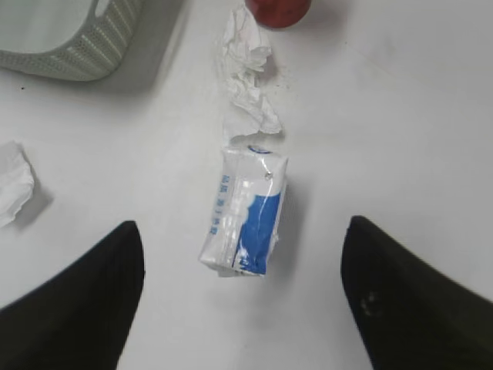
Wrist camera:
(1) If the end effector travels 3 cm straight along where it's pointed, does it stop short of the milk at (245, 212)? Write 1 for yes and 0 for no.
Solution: 1
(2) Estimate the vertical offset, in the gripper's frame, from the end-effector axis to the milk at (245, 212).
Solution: down 2.8 cm
